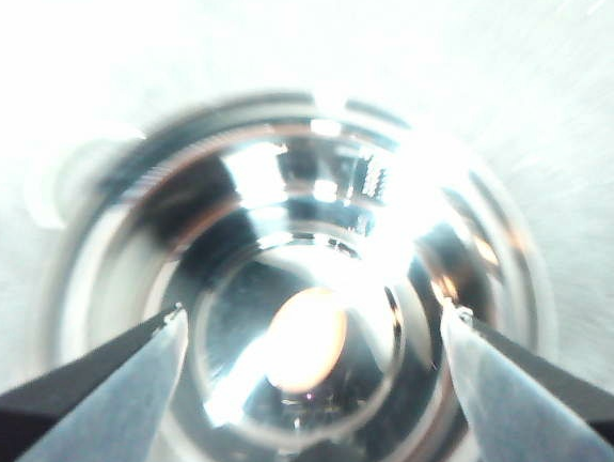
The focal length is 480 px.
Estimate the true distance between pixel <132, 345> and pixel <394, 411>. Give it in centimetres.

It comes to 25.4 centimetres.

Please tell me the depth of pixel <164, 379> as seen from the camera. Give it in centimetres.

The depth is 9.9 centimetres.

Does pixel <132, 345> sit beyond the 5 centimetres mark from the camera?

yes

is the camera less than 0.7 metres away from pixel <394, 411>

yes

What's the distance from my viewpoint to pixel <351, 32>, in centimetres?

I'd estimate 42.4 centimetres.

